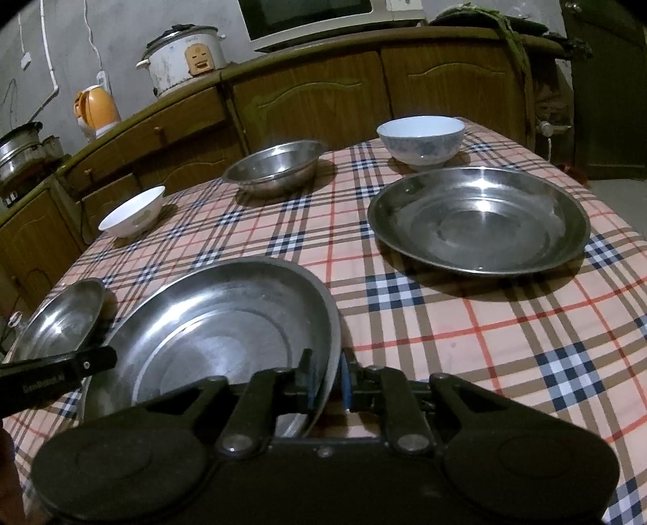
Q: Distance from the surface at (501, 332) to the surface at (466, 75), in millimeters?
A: About 685 millimeters.
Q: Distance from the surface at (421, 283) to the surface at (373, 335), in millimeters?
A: About 59 millimeters.
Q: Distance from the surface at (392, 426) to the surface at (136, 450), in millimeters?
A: About 56 millimeters.
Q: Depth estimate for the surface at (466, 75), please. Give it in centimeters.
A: About 53.6 centimeters.
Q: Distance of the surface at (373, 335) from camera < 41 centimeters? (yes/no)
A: Yes.
